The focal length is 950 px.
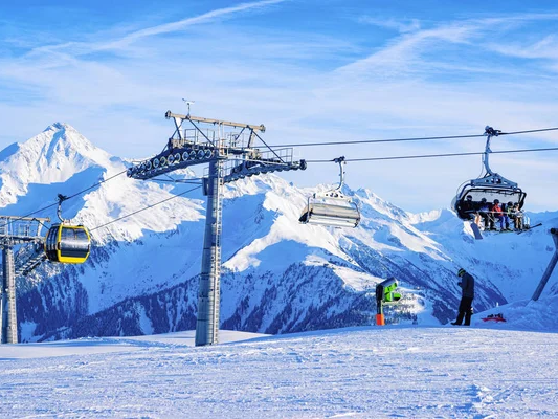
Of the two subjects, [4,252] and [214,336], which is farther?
[4,252]

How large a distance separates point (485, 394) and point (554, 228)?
21.7 m

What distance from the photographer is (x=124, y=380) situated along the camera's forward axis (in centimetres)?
2027

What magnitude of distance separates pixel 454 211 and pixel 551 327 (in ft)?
16.7

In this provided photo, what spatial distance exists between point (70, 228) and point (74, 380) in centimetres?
2864

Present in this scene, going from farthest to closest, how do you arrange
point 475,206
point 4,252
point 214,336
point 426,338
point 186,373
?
1. point 4,252
2. point 214,336
3. point 475,206
4. point 426,338
5. point 186,373

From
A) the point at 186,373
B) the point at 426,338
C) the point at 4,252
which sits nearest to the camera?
the point at 186,373

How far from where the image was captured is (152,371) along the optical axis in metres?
21.8

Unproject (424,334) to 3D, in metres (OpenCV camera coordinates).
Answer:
(4.28, 3.68, 27.93)

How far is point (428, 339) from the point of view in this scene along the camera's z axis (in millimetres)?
26306

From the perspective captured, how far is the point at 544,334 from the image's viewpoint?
1124 inches

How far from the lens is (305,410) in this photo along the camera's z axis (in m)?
15.9

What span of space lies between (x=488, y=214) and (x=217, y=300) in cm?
1365

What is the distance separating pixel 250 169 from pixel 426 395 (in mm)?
26409

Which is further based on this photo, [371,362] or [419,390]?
[371,362]

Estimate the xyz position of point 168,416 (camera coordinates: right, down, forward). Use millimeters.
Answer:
(-1860, 3466, 15866)

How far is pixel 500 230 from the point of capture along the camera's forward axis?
110ft

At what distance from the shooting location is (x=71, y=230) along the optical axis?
1917 inches

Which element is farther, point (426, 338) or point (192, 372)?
point (426, 338)

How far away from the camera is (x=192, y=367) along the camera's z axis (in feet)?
73.8

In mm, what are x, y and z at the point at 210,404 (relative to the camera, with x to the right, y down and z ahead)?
(-1207, 3464, 16802)

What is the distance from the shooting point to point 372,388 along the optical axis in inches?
704

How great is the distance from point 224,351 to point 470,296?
30.2 feet
